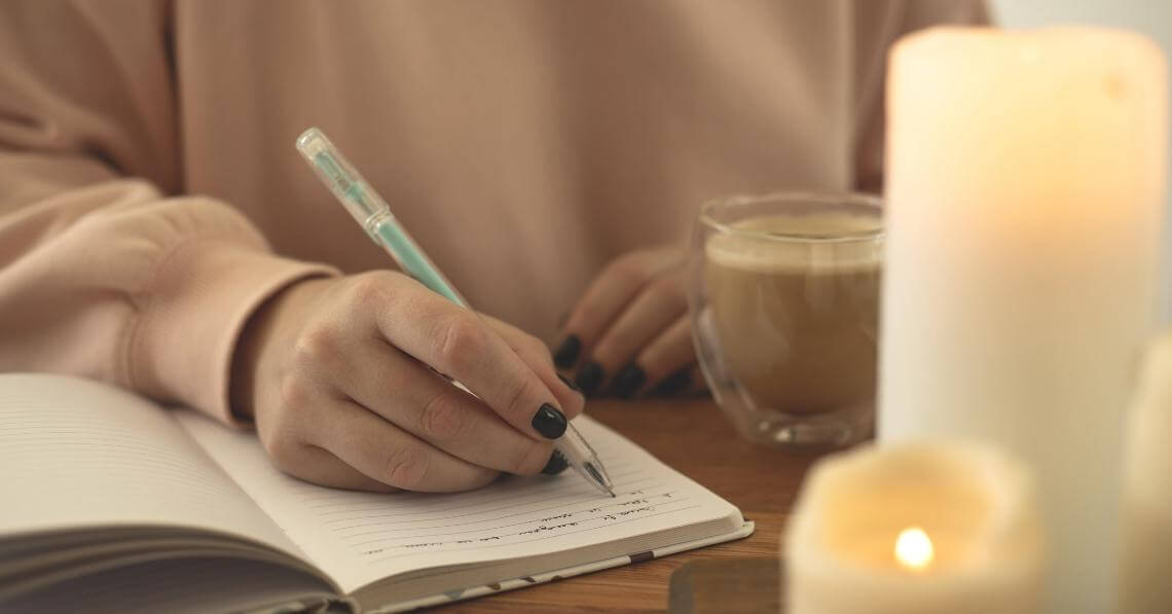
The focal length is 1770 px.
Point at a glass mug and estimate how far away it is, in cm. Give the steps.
Position in the image: (789, 314)
Edges: (779, 192), (803, 445)
Apparent size = sqrt((803 - 779)^2 + (445 - 192)^2) = 254 px
Physical size: about 8.1 cm
Depth = focal length * physical size / apparent size = 1770 * 8.1 / 254 = 56.4 cm
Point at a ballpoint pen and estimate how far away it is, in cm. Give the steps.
Position in the image: (419, 268)
Edges: (303, 135), (613, 494)
Apparent size = sqrt((613 - 303)^2 + (494 - 135)^2) = 474 px
Physical size: about 15.0 cm
Depth = focal length * physical size / apparent size = 1770 * 15.0 / 474 = 56.0 cm
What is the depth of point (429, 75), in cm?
73.0
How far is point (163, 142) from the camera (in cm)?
75.7
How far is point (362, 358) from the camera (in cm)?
52.0
